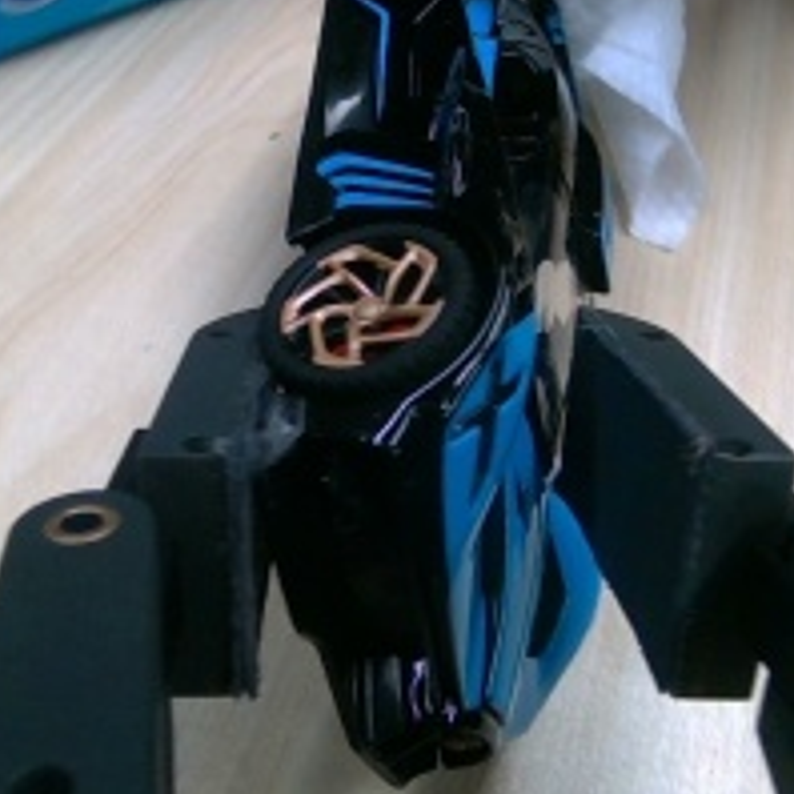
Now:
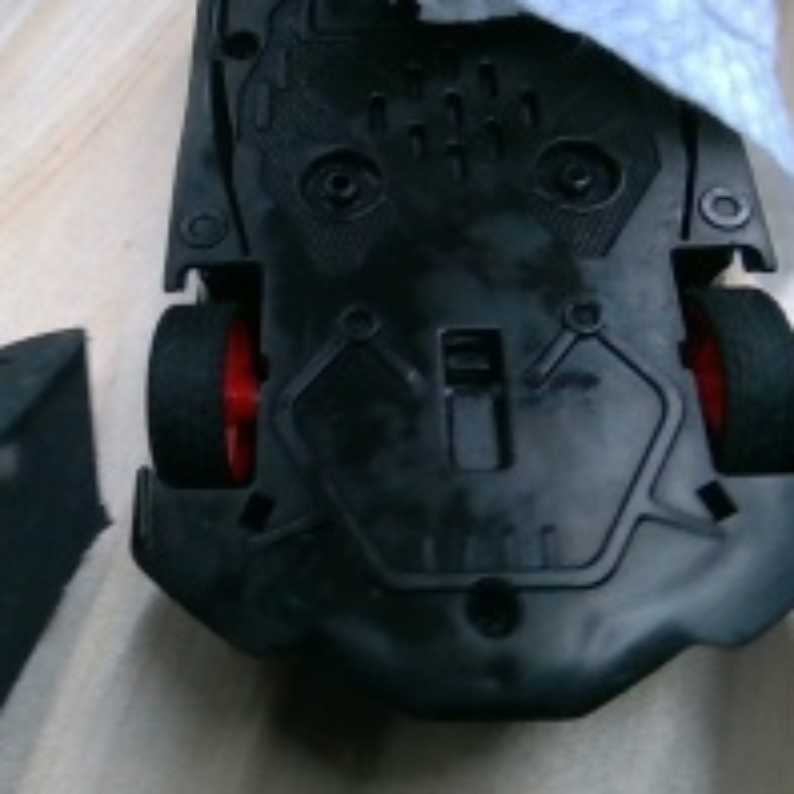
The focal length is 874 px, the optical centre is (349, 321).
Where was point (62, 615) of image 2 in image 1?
hidden
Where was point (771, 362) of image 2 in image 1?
moved
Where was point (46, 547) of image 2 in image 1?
on the gripper
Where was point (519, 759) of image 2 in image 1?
out of view
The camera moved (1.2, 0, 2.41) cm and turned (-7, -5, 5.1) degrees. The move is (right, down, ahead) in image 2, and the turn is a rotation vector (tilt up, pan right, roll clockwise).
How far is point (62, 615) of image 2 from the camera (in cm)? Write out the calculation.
Same point in image 1: hidden, so can't triangulate
Depth by eye: about 11.0 cm
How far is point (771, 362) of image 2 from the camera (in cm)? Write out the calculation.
Same point in image 1: it moved, so can't triangulate
Depth by eye: about 8.2 cm
